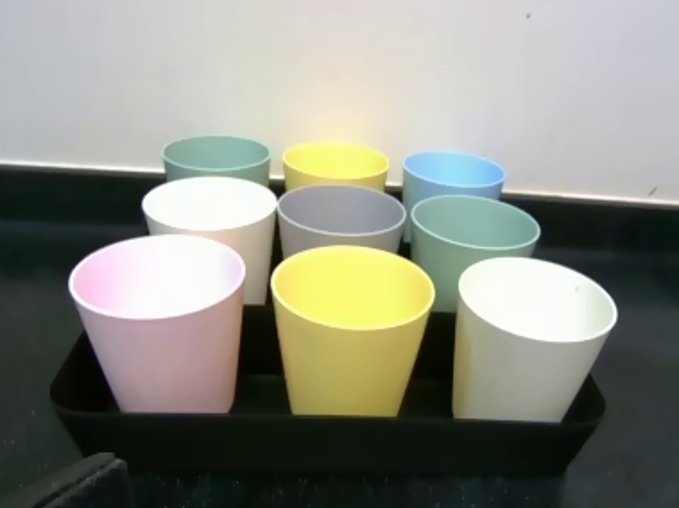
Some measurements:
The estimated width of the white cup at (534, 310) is 64 mm.
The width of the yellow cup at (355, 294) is 65 mm.
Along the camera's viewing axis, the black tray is 266 mm out.
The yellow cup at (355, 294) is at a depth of 300 mm.
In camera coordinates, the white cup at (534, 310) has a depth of 306 mm.
